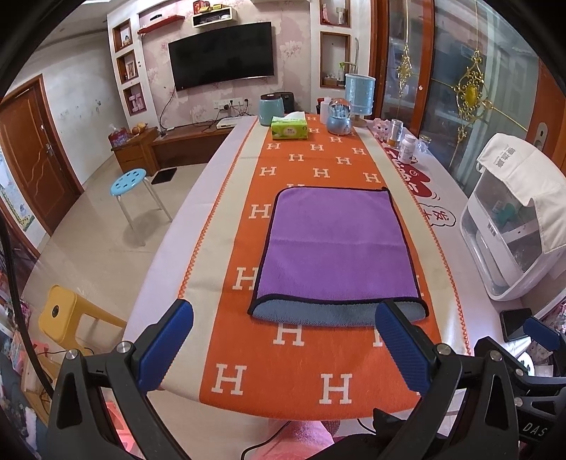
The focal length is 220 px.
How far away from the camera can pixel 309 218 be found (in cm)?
45.7

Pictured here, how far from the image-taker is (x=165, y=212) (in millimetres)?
1559

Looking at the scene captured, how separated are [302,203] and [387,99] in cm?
145.3

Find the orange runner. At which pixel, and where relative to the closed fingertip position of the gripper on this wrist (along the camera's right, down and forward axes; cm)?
(283, 371), offset (0.2, 14.9, 13.5)

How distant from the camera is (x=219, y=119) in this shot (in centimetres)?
209.7

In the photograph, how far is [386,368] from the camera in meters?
0.253

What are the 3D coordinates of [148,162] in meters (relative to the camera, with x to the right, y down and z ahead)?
(-1.511, -0.877, 2.009)

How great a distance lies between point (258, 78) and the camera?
1.788m

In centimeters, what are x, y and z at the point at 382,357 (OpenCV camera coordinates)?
(15.0, 17.5, 26.6)

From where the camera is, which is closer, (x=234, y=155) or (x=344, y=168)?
(x=344, y=168)

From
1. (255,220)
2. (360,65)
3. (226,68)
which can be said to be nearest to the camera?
(255,220)

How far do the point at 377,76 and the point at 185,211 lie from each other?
170.3cm

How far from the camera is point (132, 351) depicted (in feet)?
0.202

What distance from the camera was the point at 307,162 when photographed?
628 millimetres

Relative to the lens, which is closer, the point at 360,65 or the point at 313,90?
the point at 360,65

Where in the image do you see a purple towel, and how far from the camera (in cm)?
(334,243), 41.0 cm

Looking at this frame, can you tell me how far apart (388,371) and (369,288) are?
145mm

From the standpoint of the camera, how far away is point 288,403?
0.232m

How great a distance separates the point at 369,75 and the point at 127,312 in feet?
8.156

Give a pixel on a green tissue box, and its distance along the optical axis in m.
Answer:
[289,127], 0.714 m
